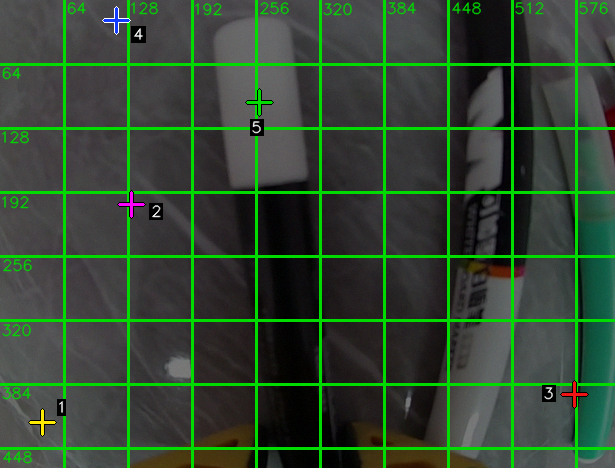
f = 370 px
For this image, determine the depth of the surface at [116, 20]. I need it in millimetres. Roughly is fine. 70
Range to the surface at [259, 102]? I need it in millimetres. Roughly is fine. 63
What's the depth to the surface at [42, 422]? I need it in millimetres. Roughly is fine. 88
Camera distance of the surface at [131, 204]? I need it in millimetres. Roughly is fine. 78
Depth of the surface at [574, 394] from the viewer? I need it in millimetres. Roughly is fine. 92
